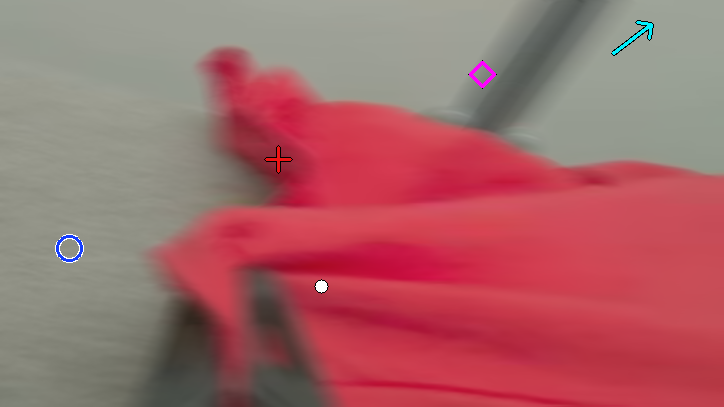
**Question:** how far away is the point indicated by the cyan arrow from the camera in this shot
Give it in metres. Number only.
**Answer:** 0.579

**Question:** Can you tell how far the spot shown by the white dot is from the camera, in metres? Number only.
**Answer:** 0.132

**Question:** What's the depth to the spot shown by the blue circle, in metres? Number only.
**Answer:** 0.165

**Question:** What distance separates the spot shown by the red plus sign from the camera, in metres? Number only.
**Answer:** 0.222

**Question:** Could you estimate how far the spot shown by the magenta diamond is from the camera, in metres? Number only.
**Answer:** 0.604

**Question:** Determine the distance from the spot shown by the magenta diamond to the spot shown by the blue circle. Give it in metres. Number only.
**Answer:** 0.496

